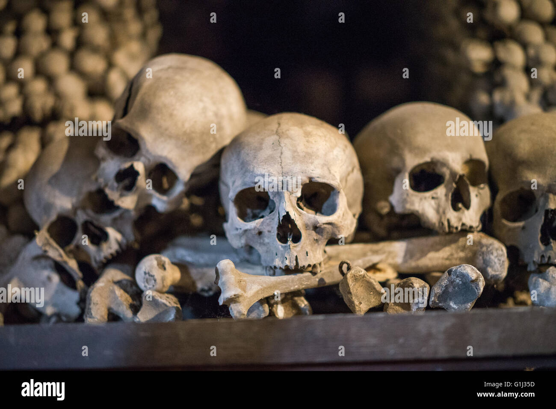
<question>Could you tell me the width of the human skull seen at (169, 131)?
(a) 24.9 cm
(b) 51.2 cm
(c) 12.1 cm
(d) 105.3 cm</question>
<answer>c</answer>
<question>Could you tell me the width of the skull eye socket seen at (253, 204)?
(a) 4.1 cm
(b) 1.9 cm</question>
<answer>a</answer>
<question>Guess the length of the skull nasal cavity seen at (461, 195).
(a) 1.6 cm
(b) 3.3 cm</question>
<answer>b</answer>
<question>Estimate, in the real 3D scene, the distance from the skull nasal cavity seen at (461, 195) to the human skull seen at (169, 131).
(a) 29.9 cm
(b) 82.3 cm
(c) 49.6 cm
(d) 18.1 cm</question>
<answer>a</answer>
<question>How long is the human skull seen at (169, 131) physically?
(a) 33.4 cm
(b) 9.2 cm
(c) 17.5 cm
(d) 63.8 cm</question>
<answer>c</answer>
